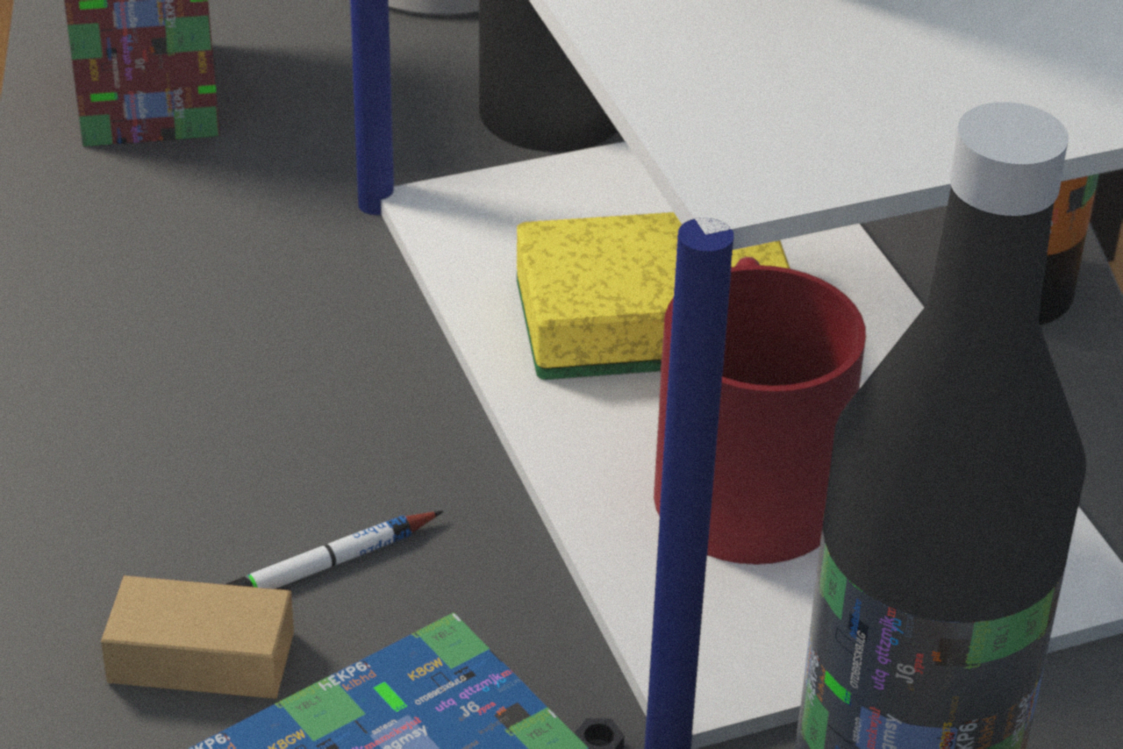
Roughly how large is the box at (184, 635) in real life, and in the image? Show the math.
True size ≈ 6.8 cm
Opposite edges: (106, 628), (289, 645)
Size in the image = √((289 − 106)² + (645 − 628)²) = 184 px
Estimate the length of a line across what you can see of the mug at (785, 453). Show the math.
True size ≈ 11.4 cm
Opposite edges: (776, 562), (801, 271)
Size in the image = √((801 − 776)² + (562 − 271)²) = 292 px
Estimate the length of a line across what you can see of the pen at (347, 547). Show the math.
True size ≈ 8.6 cm
Opposite edges: (249, 586), (443, 511)
Size in the image = √((443 − 249)² + (586 − 511)²) = 208 px
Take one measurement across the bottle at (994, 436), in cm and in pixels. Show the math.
True size ≈ 7.3 cm
Opposite edges: (839, 417), (1082, 448)
Size in the image = √((1082 − 839)² + (448 − 417)²) = 245 px
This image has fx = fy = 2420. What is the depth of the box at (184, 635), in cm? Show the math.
Distance from the camera = focal length × true size / size in the image = 2420 × 6.8 / 184 = 89.4 cm
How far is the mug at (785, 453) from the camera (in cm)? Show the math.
Distance from the camera = focal length × true size / size in the image = 2420 × 11.4 / 292 = 94.5 cm
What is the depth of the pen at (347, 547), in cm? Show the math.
Distance from the camera = focal length × true size / size in the image = 2420 × 8.6 / 208 = 100.1 cm
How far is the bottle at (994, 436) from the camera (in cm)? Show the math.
Distance from the camera = focal length × true size / size in the image = 2420 × 7.3 / 245 = 72.1 cm
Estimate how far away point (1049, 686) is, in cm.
91.1
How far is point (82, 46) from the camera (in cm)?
113.4
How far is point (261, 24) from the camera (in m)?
1.258
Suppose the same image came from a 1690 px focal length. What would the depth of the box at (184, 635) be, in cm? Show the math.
Distance from the camera = focal length × true size / size in the image = 1690 × 6.8 / 184 = 62.5 cm
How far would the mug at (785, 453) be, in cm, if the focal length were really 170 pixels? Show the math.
Distance from the camera = focal length × true size / size in the image = 170 × 11.4 / 292 = 6.6 cm
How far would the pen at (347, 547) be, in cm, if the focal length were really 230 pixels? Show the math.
Distance from the camera = focal length × true size / size in the image = 230 × 8.6 / 208 = 9.5 cm
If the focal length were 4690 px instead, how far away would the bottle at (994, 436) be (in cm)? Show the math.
Distance from the camera = focal length × true size / size in the image = 4690 × 7.3 / 245 = 139.7 cm
